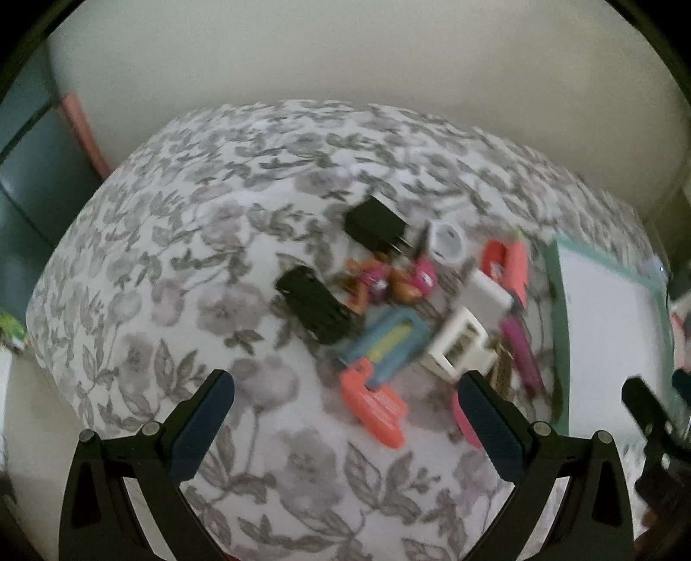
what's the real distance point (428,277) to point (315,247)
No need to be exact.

Approx. 116 mm.

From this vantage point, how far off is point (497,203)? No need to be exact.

Approx. 287 mm.

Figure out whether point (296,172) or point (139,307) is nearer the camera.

Point (139,307).

